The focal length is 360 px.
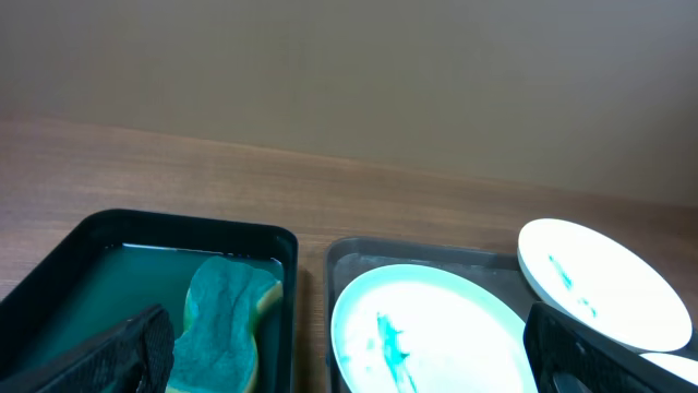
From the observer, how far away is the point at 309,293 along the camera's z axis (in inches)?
13.18

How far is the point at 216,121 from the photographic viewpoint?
56.0 centimetres

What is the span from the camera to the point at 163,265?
32.3 centimetres

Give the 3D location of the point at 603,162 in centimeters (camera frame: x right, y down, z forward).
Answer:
(50.4, -7.0, 69.2)

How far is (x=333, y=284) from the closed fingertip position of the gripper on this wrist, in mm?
256

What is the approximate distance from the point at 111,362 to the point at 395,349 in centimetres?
25.4

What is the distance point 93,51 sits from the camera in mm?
487

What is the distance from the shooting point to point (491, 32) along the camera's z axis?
0.537 meters

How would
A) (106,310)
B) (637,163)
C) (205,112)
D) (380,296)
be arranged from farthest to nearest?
(637,163)
(205,112)
(380,296)
(106,310)

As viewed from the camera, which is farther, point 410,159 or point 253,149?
point 410,159

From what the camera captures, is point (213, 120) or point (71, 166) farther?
point (213, 120)

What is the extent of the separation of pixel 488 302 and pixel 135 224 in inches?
13.40

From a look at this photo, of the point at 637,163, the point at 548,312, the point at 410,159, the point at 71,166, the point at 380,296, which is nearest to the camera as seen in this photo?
the point at 548,312

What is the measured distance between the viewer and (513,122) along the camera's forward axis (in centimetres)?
62.3

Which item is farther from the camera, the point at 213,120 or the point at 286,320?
the point at 213,120

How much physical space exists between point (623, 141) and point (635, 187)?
0.131 m

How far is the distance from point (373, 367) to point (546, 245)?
11.79 inches

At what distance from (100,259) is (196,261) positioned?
8.1 centimetres

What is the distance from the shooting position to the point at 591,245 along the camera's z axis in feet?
1.500

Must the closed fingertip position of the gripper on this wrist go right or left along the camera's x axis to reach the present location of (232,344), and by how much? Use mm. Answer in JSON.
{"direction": "left", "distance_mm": 77}

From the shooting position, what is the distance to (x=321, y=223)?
1.437ft

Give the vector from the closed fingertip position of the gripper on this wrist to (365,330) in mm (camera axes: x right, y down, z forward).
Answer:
(16, 80, 209)

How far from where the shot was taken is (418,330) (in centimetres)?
31.4

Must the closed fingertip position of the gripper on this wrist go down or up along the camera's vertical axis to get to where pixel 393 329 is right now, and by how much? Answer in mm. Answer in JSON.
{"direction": "down", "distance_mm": 81}

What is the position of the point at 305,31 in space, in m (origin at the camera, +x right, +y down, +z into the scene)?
(-0.061, -0.238, 0.505)

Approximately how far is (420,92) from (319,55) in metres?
0.172

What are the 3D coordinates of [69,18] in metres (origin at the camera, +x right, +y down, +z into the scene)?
(-0.368, -0.237, 0.462)
